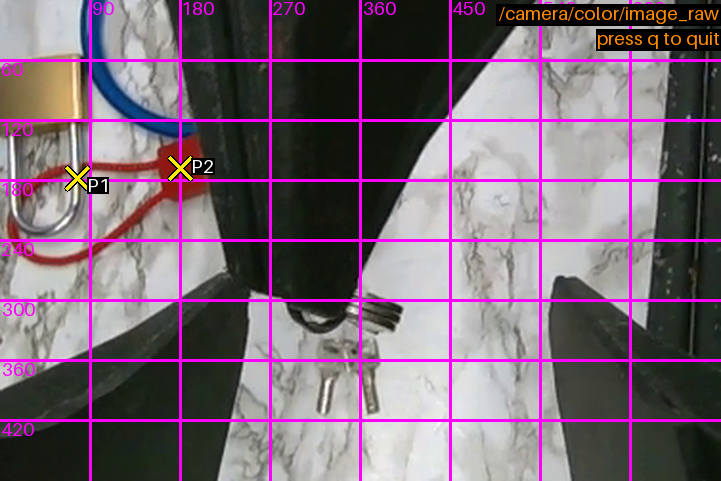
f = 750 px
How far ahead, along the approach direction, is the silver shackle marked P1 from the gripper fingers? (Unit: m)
About 0.224m.
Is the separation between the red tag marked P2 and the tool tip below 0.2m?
No.
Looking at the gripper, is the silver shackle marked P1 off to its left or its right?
Left.
